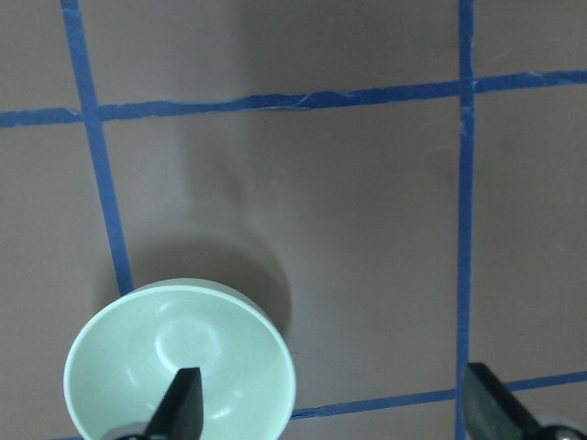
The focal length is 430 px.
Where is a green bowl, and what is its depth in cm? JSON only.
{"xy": [219, 358], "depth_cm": 30.5}
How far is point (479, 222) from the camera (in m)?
0.308
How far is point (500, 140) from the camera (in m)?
0.294
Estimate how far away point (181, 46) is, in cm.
25.8
